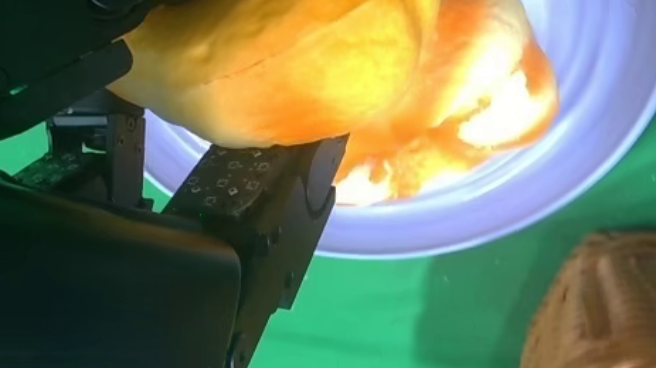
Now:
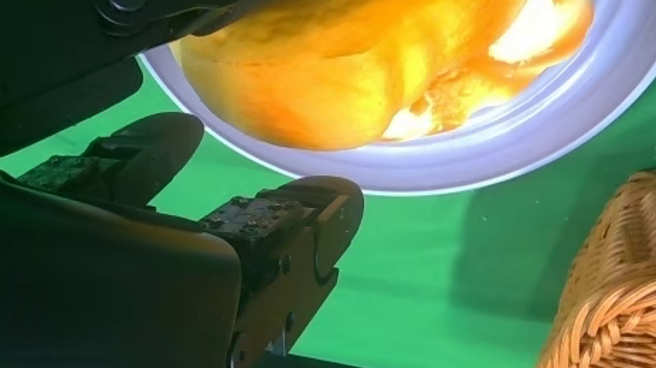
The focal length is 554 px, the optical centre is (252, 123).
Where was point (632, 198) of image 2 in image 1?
[588, 262]
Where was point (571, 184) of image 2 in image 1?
[529, 246]
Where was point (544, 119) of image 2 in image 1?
[502, 189]
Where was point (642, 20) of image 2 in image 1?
[592, 98]
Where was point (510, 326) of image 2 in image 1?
out of view
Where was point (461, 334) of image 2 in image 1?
out of view
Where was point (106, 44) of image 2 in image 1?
on the gripper
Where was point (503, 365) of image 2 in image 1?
out of view
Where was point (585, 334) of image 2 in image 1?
out of view
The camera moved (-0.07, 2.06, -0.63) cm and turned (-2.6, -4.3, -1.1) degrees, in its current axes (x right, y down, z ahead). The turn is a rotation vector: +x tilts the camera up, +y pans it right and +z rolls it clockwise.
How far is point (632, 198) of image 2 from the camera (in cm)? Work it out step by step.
In image 1: (588, 262)
Lens distortion: small
Without the rotation = (588, 262) rotated by (2.6, 4.3, 1.1) degrees = (641, 249)
Disparity in y = 249 − 198 = 51 px
Pixels from centre = 249 − 123 = 126 px
Depth = (focal length × move down − pixels from centre × move ahead) ÷ disparity = (554 × 2.06 − 126 × (-0.63)) ÷ 51 = (1141.24 − (-79.38)) ÷ 51 = 1220.62 ÷ 51 = 23.9 cm
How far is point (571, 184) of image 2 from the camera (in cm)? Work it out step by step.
In image 1: (529, 246)
Lens distortion: small
Without the rotation = (529, 246) rotated by (2.6, 4.3, 1.1) degrees = (578, 230)
Disparity in y = 230 − 184 = 46 px
Pixels from centre = 230 − 123 = 107 px
Depth = (focal length × move down − pixels from centre × move ahead) ÷ disparity = (554 × 2.06 − 107 × (-0.63)) ÷ 46 = (1141.24 − (-67.41)) ÷ 46 = 1208.65 ÷ 46 = 26.3 cm
